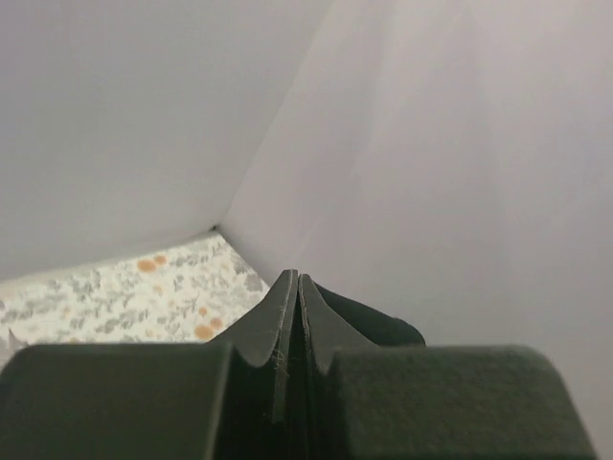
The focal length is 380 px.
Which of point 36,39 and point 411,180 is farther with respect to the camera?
point 411,180

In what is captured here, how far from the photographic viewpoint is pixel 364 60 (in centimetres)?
76.2

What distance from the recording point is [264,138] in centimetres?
94.3

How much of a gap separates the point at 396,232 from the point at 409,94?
27.5 cm

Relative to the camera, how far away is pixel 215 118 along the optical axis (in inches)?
30.00

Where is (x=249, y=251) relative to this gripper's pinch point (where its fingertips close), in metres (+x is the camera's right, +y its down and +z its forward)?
(-0.133, 0.031, 0.878)

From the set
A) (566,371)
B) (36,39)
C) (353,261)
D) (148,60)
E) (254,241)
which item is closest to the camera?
(36,39)

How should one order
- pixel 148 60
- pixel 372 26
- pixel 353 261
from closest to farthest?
pixel 148 60
pixel 372 26
pixel 353 261

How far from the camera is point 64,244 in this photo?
0.694 m

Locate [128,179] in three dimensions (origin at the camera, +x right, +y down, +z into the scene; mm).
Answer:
(-320, -101, 704)

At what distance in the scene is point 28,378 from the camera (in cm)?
3.2

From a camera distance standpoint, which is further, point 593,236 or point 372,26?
point 372,26

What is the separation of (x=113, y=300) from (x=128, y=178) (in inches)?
9.31

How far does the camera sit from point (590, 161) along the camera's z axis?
579 mm

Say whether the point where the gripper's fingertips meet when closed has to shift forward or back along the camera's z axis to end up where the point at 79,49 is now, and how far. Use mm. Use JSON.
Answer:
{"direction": "forward", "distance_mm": 339}

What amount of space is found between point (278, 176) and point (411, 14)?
0.447 metres

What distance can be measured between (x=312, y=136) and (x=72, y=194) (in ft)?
1.642

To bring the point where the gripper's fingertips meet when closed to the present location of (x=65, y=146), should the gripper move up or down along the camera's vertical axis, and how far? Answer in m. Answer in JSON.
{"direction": "up", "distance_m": 0.151}

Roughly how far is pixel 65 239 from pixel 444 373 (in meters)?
0.789

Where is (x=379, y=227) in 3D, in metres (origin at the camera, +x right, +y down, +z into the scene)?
(0.174, -0.013, 0.809)

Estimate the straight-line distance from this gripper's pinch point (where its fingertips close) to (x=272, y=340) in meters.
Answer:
0.070

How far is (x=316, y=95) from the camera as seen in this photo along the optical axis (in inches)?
33.01

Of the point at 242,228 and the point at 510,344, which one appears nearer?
the point at 510,344

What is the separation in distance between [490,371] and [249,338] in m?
0.057

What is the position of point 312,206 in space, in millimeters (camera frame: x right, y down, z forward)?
(33, -64, 896)

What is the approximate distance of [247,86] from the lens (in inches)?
30.27

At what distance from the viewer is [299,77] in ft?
2.800
